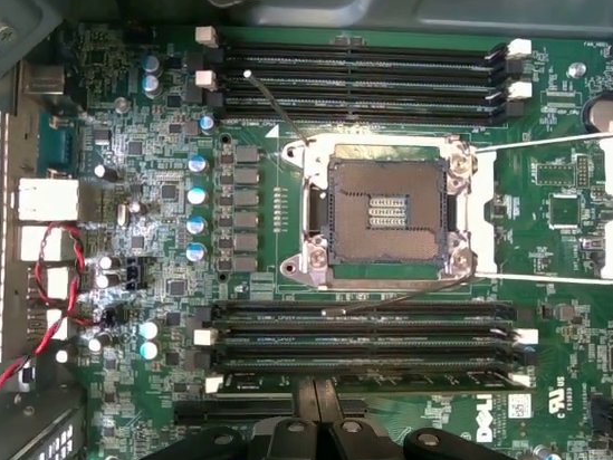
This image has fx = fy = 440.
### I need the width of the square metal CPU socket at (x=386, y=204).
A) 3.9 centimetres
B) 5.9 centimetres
B)

